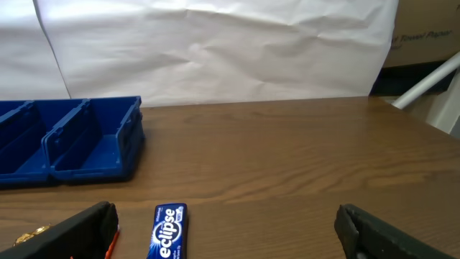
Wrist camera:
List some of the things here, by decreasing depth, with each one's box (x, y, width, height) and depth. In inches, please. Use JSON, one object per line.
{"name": "white pipe", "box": [392, 52, 68, 57], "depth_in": 30.6}
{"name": "cardboard box", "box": [384, 0, 76, 68], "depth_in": 26.2}
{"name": "white paper sheet", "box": [38, 0, 359, 106], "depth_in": 21.2}
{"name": "white paper sheet", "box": [0, 0, 69, 100], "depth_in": 20.5}
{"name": "blue plastic bin", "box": [43, 96, 101, 85], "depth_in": 18.4}
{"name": "blue plastic bin", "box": [0, 99, 82, 85], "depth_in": 15.9}
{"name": "blue gum pack", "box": [147, 203, 41, 56], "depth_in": 10.2}

